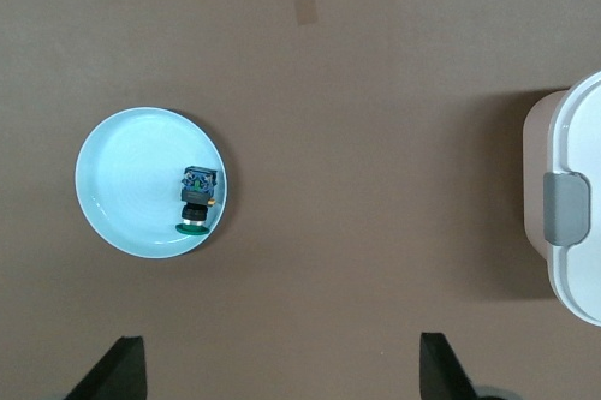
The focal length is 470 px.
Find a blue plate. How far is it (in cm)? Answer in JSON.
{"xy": [134, 159], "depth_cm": 57.4}
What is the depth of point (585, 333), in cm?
58.1
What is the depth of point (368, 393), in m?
0.609
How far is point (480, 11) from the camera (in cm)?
53.0
